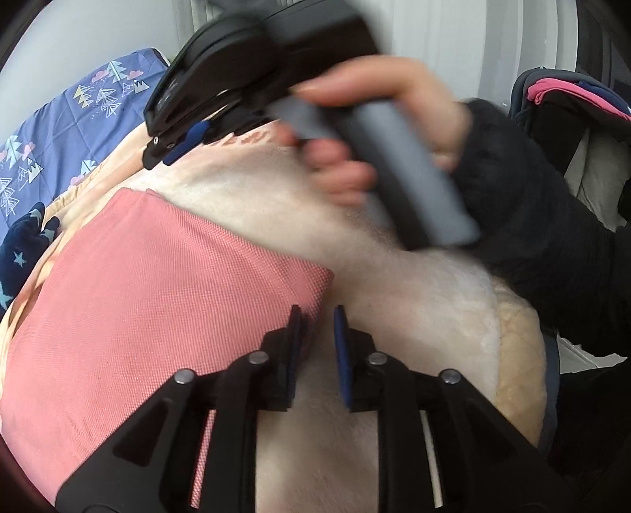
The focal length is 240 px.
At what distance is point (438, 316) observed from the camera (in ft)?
0.453

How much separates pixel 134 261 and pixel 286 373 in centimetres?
17.7

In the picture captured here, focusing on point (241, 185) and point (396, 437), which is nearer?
point (396, 437)

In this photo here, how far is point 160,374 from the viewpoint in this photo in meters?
0.105

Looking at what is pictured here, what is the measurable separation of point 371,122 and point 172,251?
0.172 metres

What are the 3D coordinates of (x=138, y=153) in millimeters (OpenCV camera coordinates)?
(-418, -222, 421)

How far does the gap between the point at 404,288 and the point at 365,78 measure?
130mm

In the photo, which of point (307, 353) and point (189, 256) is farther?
point (189, 256)

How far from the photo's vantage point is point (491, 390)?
3.88 inches

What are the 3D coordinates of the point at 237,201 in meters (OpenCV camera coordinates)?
(-0.071, -0.043, 0.213)

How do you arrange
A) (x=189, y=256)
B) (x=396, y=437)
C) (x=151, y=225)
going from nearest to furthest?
(x=396, y=437)
(x=189, y=256)
(x=151, y=225)

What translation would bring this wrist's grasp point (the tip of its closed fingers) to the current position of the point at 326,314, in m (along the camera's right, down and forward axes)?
(0.008, 0.007, 0.013)

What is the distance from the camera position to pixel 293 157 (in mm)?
255

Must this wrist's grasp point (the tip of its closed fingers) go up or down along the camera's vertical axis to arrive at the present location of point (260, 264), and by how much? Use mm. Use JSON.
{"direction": "up", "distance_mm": 23}

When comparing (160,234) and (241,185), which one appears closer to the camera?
(160,234)

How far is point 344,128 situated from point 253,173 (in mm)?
156

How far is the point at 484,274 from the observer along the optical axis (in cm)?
15.9

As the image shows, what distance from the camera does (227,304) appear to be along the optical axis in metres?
0.138

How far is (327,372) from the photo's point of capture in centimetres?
11.9

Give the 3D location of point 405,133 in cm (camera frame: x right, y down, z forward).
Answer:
(4.4, -5.5, 10.0)

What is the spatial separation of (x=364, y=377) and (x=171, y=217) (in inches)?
8.35

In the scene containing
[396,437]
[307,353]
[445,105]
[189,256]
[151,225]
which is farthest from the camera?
[151,225]

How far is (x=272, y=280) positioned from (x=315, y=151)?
8.5 centimetres

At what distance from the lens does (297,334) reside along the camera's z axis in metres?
0.098

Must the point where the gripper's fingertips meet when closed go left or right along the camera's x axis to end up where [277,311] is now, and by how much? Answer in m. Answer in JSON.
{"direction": "left", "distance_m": 0.021}

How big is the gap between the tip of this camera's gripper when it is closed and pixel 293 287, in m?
0.025

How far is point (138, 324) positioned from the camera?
0.411ft
